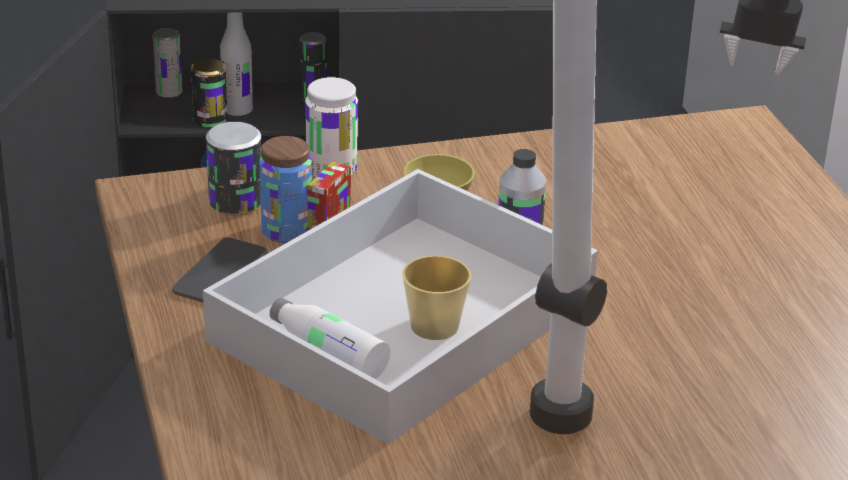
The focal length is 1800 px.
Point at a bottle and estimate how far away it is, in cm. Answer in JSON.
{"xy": [333, 336], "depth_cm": 215.1}
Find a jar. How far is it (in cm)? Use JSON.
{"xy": [284, 188], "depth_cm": 235.8}
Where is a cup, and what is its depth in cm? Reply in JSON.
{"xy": [436, 295], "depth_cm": 217.6}
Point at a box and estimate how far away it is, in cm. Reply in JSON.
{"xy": [329, 194], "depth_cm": 237.7}
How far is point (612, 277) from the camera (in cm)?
236.2
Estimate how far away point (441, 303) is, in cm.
218.6
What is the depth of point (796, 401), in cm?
214.7
